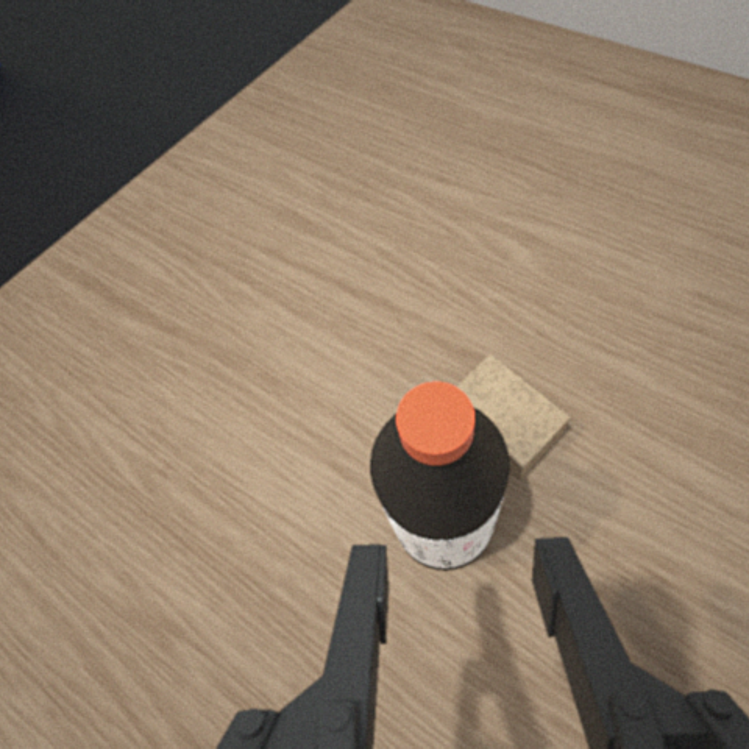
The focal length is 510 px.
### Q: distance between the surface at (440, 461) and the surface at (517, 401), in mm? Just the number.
169

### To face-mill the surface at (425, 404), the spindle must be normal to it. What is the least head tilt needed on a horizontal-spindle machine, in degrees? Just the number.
90

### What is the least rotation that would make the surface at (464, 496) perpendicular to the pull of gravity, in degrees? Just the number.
60

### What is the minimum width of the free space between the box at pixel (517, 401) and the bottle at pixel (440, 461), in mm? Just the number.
22

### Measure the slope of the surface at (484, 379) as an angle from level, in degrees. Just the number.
0

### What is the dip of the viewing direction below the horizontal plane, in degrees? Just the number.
61

